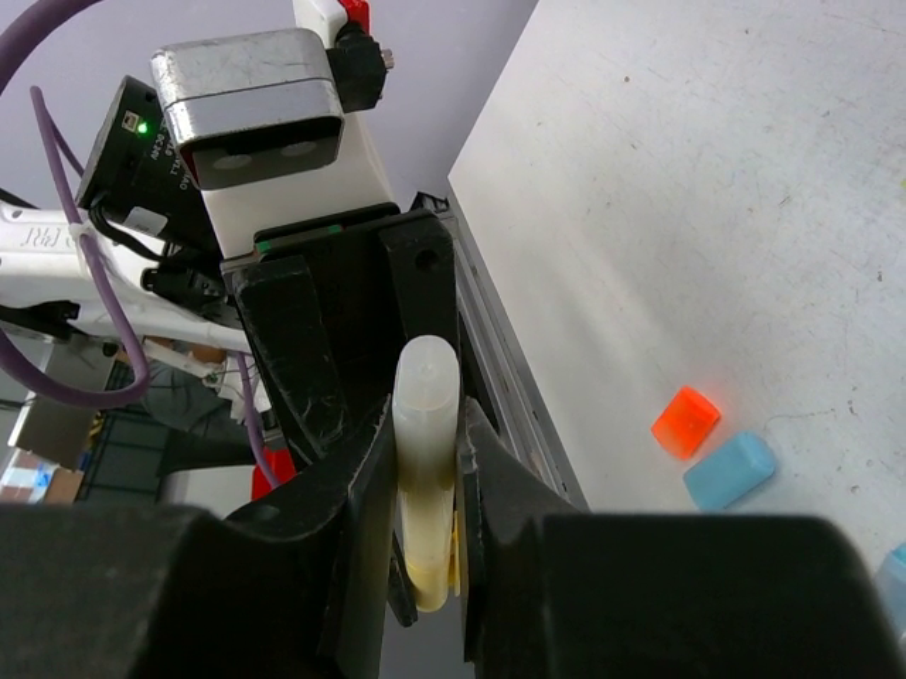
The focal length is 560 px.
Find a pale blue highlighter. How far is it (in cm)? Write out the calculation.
Position in the image: (741, 466)
Endpoints: (693, 500), (767, 445)
Size in the image = √((767 − 693)² + (500 − 445)²) = 92 px
Physical size ≈ 4.2 cm
Distance from the camera = focal length × physical size / size in the image = 560 × 4.2 / 92 = 25.6 cm
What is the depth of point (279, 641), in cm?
5.1
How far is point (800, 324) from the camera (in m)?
0.260
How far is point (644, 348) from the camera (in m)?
0.343
